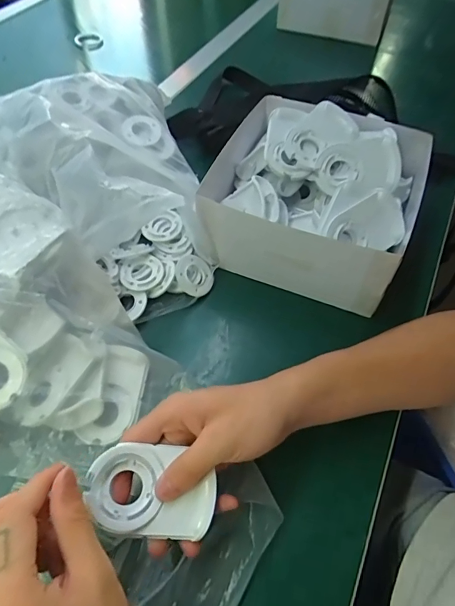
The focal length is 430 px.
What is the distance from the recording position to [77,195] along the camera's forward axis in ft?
1.26

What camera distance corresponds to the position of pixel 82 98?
19.34 inches

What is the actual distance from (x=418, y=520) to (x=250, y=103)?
0.61 metres

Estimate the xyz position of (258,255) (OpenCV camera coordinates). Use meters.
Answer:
(0.031, -0.048, 0.426)

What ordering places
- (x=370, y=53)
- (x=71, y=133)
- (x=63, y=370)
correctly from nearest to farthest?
1. (x=63, y=370)
2. (x=71, y=133)
3. (x=370, y=53)

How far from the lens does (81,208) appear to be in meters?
0.38

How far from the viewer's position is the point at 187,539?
0.28 m

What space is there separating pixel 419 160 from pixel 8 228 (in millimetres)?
436

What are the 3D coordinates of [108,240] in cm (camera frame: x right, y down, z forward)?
(-11.0, -5.8, 39.2)

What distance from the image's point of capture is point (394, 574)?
44.3 centimetres

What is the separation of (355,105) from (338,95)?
0.131 ft

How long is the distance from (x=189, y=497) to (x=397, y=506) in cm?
30.2

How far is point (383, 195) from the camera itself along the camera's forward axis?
0.41 m

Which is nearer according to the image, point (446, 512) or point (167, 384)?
point (167, 384)

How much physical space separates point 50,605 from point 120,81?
1.706ft

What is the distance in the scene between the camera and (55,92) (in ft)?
1.55

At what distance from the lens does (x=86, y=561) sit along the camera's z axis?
8.59 inches

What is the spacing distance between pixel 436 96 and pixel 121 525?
89.9 centimetres

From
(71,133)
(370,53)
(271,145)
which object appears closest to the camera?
(71,133)

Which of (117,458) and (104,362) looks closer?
(117,458)

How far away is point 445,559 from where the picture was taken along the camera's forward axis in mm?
421

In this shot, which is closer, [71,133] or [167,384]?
[167,384]

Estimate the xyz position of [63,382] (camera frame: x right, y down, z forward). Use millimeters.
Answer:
(-137, 67, 357)
